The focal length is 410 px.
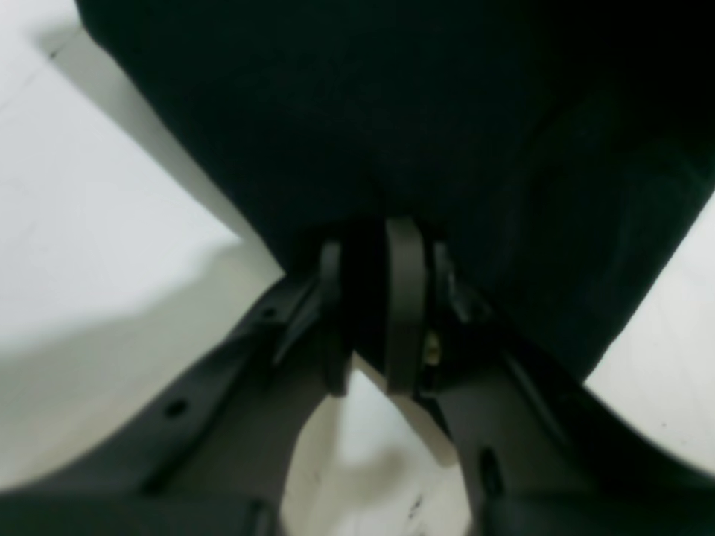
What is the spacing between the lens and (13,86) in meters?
0.111

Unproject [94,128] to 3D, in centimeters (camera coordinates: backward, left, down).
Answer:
(-11.5, 7.2, -3.8)

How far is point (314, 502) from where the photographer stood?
0.420ft

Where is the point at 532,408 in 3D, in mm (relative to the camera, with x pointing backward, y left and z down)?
(-61, -27, 22)

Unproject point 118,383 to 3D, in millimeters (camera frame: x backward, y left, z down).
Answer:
(-116, 66, 32)

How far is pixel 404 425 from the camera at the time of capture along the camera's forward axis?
134 millimetres

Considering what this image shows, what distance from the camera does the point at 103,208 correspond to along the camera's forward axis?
116 mm

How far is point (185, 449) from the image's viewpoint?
0.055 meters

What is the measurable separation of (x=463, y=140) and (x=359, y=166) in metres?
0.035

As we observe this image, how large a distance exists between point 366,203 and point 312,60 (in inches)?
1.67

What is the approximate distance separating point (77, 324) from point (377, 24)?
12.0cm

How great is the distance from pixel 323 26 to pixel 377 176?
0.144ft

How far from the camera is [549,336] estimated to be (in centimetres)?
13.6

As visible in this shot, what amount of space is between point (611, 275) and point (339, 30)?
121mm

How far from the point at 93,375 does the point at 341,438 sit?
0.074 m

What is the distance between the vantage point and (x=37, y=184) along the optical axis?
11.2cm

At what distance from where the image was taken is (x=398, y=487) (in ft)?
0.439

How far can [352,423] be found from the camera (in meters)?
0.131
